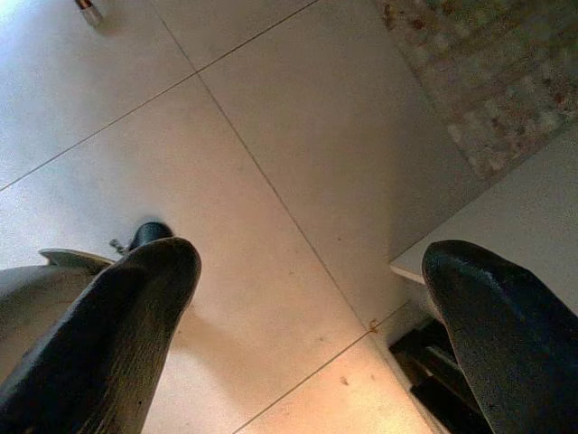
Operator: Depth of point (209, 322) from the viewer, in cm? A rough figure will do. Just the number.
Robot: 68
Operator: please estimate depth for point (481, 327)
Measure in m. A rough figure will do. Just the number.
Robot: 0.08
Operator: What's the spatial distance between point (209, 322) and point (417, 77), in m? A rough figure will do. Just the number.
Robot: 0.63
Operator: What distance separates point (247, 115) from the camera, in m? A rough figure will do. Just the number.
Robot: 0.66
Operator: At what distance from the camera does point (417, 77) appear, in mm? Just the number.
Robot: 722
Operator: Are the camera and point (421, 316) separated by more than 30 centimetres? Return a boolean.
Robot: true
